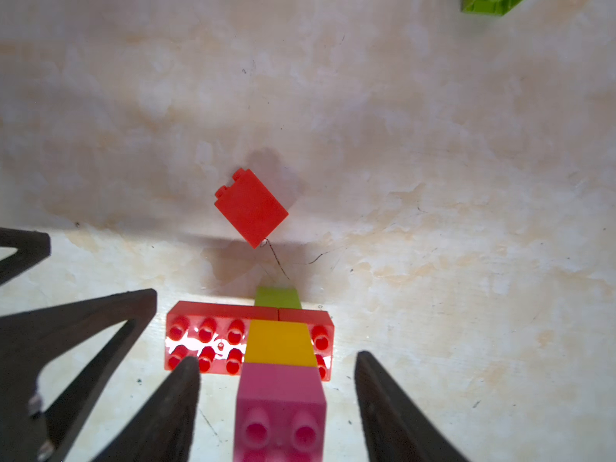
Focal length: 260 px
[request] Can you tell how far the pink brick located at column 278, row 396 is from the camera?
[reply] It's 92 mm away.
[request] The point at column 64, row 131 — depth?
[reply] Estimated at 171 mm.
[request] How much distance lies between the point at column 42, row 190 and the pink brick located at column 278, row 396, point to point?
[reply] Best guess: 224 mm.
[request] Where along the depth axis is the point at column 51, row 418, counting from the camera?
[reply] Its depth is about 90 mm.
[request] At what distance from the camera does the point at column 447, row 164 appear?
[reply] 214 mm, roughly.
[request] Could you check if the point at column 129, row 221 is closer to the camera than 400 mm? Return a boolean.
[reply] True
[request] Is the point at column 42, row 190 out past 76 mm from the camera? Return a boolean.
[reply] True
